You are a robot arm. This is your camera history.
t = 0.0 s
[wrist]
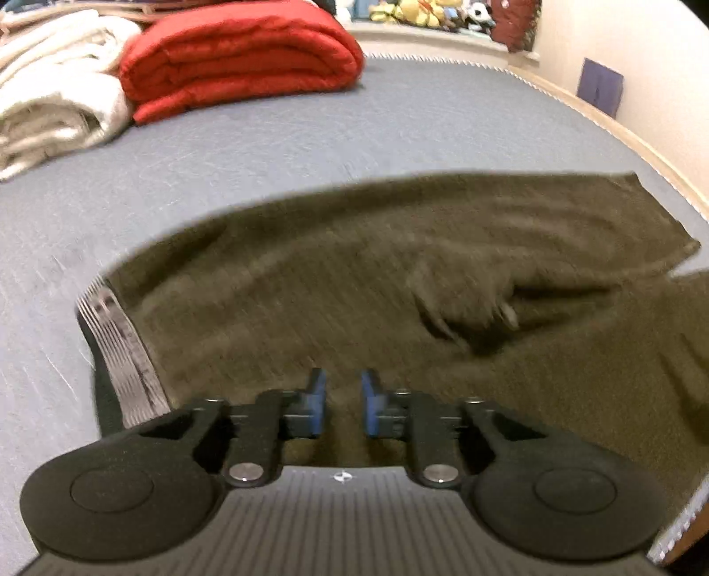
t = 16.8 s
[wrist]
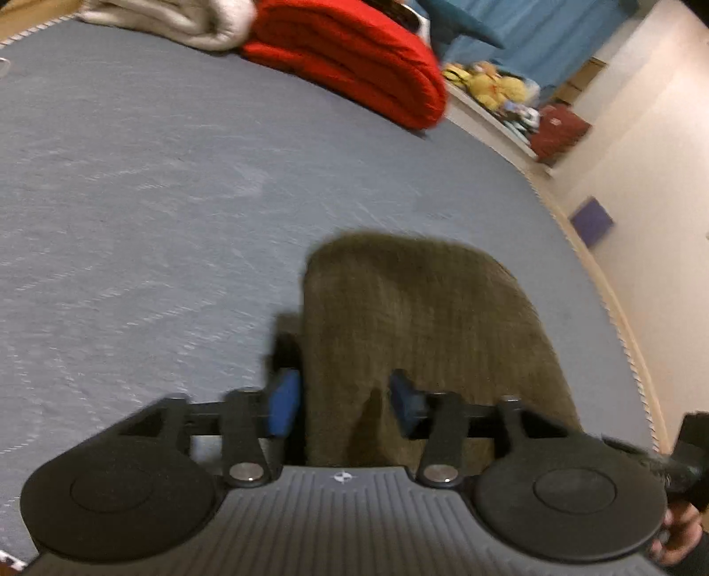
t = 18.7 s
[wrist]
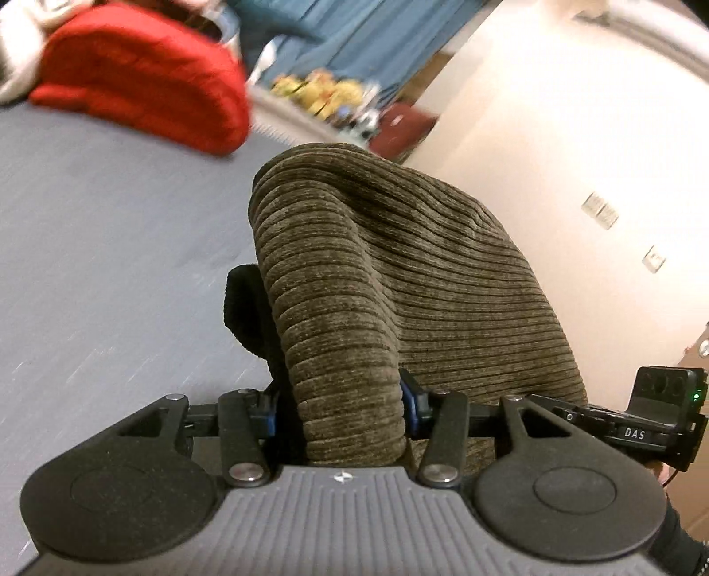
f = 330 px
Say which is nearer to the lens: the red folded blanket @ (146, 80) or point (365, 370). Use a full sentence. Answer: In the depth comparison of the red folded blanket @ (146, 80) and point (365, 370), the closer one is point (365, 370).
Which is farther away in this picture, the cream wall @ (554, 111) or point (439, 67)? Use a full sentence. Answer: Checking the cream wall @ (554, 111) against point (439, 67), the farther from the camera turns out to be point (439, 67).
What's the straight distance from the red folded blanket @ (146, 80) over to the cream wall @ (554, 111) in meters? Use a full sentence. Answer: Going straight from the red folded blanket @ (146, 80) to the cream wall @ (554, 111) covers 1.945 meters.
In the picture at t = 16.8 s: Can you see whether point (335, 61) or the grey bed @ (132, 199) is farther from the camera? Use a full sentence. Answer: Comparing point (335, 61) with the grey bed @ (132, 199), the object at greater depth is point (335, 61).
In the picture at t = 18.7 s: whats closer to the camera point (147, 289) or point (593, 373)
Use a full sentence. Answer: Comparing how far point (147, 289) and point (593, 373) are from the camera, the nearer is point (147, 289).
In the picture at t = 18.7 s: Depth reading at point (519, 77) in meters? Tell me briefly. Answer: From the lens, point (519, 77) is about 1.550 meters away.
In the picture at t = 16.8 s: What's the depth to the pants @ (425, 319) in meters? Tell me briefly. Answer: The pants @ (425, 319) appear at a camera distance of 0.169 meters.
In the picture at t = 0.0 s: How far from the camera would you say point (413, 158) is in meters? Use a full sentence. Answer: Relative to the camera, point (413, 158) sits at a depth of 0.490 meters.
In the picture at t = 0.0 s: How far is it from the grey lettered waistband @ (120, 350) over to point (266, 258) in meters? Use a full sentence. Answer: The estimated distance from point (266, 258) to the grey lettered waistband @ (120, 350) is 0.143 meters.
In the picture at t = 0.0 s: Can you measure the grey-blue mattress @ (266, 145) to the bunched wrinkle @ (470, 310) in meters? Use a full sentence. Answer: Between the grey-blue mattress @ (266, 145) and the bunched wrinkle @ (470, 310), the distance is 0.454 meters.
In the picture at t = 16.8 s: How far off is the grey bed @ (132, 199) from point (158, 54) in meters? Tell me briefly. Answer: Point (158, 54) and the grey bed @ (132, 199) are 0.562 meters apart.
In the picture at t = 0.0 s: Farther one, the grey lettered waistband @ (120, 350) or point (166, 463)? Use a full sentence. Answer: Of the grey lettered waistband @ (120, 350) and point (166, 463), the one with the larger depth is the grey lettered waistband @ (120, 350).
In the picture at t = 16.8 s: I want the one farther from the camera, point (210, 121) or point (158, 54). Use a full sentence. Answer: Comparing point (210, 121) with point (158, 54), the object at greater depth is point (158, 54).
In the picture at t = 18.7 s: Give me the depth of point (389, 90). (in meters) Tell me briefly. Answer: From the lens, point (389, 90) is about 2.127 meters away.
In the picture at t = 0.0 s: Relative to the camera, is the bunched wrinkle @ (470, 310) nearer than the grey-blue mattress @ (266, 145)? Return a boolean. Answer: true
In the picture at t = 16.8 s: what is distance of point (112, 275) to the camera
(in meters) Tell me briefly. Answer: The z-distance from the camera to point (112, 275) is 0.223 meters.
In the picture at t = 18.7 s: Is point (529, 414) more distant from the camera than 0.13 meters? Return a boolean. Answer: false
